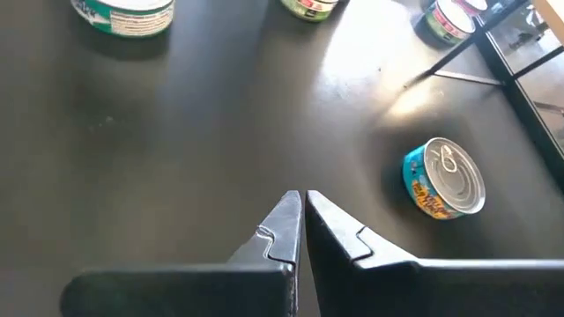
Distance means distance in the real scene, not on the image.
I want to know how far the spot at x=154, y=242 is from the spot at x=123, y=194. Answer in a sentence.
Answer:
In the real scene, the spot at x=154, y=242 and the spot at x=123, y=194 are separated by 40 mm, point to point.
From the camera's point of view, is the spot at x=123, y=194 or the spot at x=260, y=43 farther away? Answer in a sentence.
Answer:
When the spot at x=260, y=43 and the spot at x=123, y=194 are compared by camera distance, the farther is the spot at x=260, y=43.
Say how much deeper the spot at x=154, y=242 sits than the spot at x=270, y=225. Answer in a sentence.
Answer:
Compared with the spot at x=270, y=225, the spot at x=154, y=242 is farther from the lens by 118 mm.
